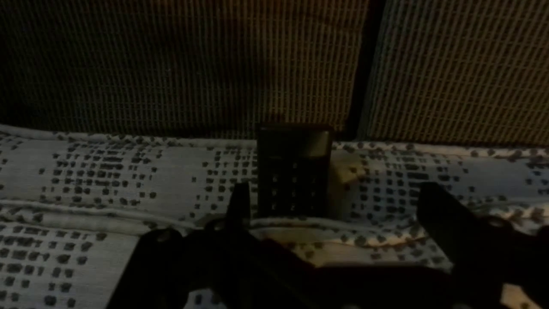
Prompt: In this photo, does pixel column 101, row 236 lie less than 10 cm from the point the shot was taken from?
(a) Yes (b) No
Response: b

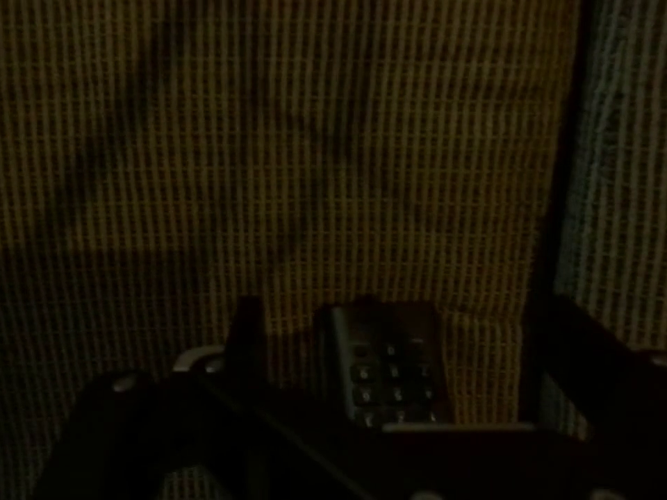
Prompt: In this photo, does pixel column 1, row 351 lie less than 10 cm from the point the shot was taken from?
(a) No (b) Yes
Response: a

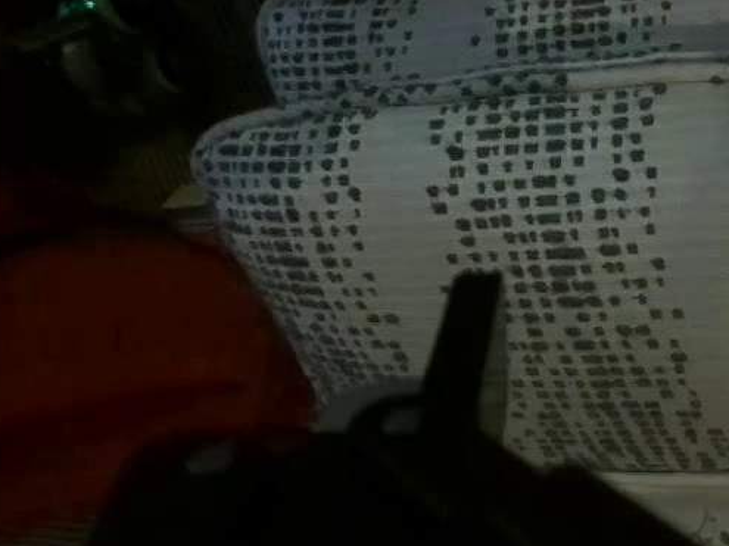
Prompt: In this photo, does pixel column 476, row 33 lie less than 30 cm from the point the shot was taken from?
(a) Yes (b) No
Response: b

